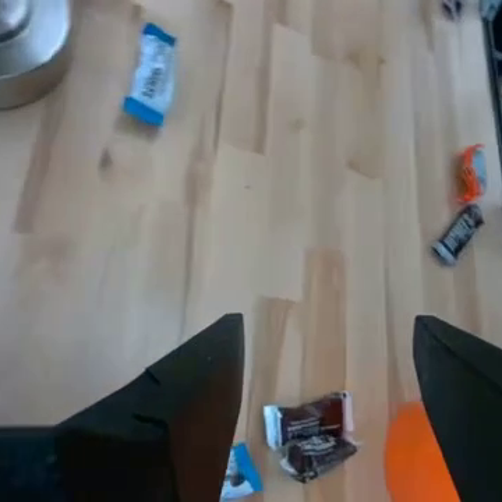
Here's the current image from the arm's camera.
Prompt: For this image, determine the depth of the light-blue bar at pixel [151, 92].
Response: 13.8 inches

Prompt: I'm about to grab the light-blue bar at pixel [151, 92]. How wide is it?
Response: 1.2 inches

Prompt: How far do you reckon the dark bar at pixel [310, 426] is from the light-blue bar at pixel [151, 92]?
Response: 11.2 inches

